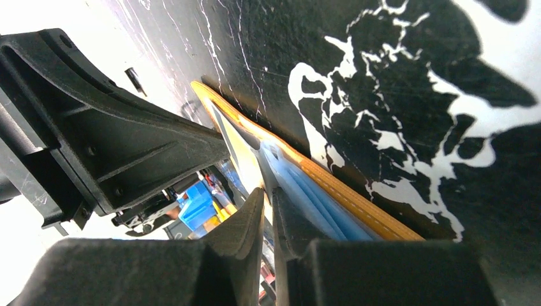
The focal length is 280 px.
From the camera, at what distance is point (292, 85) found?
8.3 centimetres

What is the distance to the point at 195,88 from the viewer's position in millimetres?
163

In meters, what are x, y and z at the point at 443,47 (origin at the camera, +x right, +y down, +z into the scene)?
(0.026, -0.016, 0.041)

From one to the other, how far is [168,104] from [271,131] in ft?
0.942

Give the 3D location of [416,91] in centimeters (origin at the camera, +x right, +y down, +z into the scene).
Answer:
(2.6, -1.2, 4.9)

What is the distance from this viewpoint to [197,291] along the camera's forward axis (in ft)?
0.097

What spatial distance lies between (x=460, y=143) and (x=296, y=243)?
45 millimetres

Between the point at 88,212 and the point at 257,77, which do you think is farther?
the point at 88,212

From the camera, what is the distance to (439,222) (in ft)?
0.214

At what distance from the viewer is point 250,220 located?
94 mm

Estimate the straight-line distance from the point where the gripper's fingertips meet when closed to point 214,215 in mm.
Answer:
767

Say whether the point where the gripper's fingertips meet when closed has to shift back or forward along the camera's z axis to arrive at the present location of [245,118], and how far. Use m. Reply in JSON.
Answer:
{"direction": "back", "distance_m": 0.022}

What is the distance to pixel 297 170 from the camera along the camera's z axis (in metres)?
0.106

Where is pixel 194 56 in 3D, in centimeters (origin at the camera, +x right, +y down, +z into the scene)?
(-4.1, -5.3, 14.6)

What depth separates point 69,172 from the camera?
0.147 metres

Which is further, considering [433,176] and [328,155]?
[328,155]

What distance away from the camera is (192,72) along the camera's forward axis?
0.170 metres

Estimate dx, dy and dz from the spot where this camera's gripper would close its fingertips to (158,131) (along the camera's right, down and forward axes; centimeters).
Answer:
(-6.5, -3.4, 1.5)

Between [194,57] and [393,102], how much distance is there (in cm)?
12.0

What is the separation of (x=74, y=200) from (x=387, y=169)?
0.534ft

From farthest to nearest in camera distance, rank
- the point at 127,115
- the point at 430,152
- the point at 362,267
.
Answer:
1. the point at 127,115
2. the point at 430,152
3. the point at 362,267

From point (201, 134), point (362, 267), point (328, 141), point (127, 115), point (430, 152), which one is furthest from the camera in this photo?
point (201, 134)

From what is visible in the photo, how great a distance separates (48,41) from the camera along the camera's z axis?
14.0 cm

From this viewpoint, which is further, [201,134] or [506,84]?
[201,134]

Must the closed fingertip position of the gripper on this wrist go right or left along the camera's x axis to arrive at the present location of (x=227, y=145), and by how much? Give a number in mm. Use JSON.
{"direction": "left", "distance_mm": 25}

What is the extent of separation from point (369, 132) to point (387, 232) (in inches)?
1.26

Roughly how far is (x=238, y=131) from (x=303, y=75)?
6.8cm
